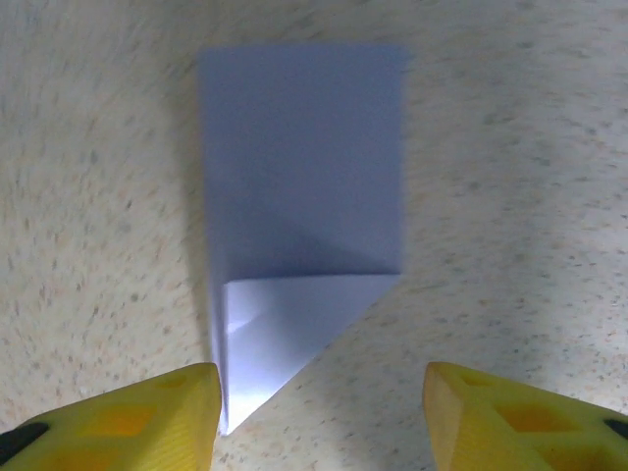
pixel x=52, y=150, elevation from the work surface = 0.0 in
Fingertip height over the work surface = 4.1 in
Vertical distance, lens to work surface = 7.5 in
